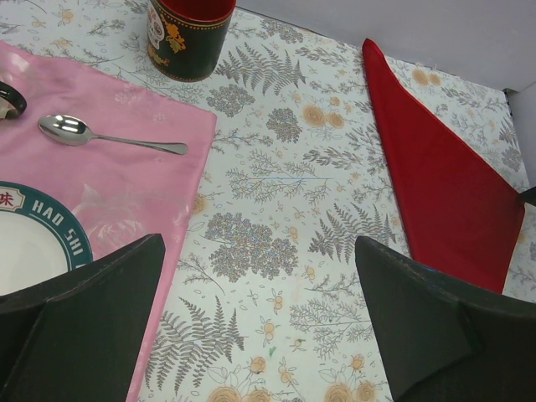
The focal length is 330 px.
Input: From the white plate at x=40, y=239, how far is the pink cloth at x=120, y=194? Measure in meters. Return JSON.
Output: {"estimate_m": 0.094}
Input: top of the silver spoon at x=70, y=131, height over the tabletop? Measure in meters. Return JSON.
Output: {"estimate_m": 0.023}
